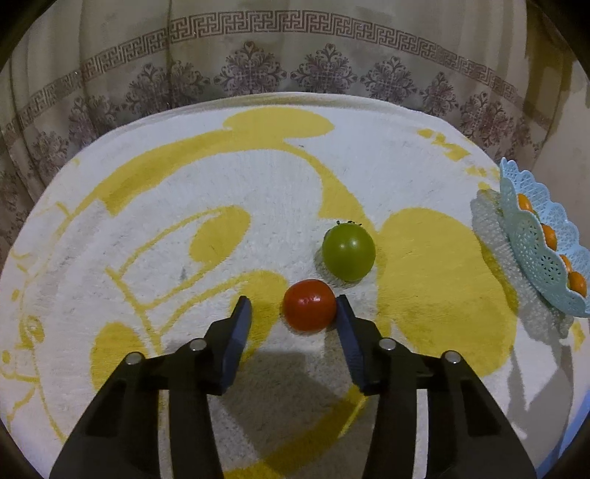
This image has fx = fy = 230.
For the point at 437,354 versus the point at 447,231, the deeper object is the point at 447,231.
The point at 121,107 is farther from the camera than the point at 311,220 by 132 mm.
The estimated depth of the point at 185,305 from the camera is 125 mm.
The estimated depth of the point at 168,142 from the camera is 235 mm.
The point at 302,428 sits 86 mm from the camera.
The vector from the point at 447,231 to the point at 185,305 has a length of 214 mm.
